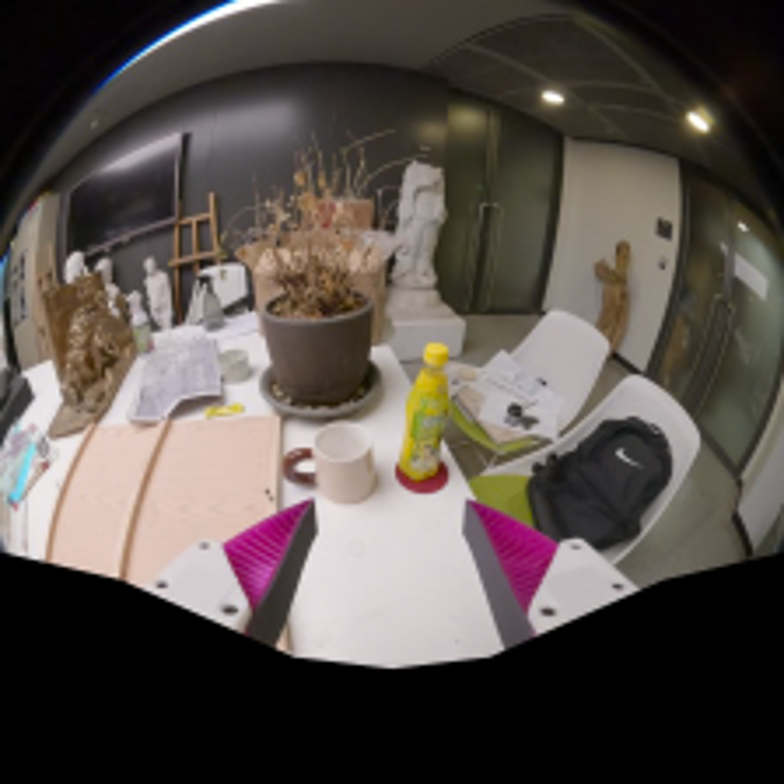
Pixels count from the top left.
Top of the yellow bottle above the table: 22.7 cm.
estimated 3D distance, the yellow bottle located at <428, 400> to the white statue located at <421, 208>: 206.2 cm.
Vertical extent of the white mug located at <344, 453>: 9.2 cm.
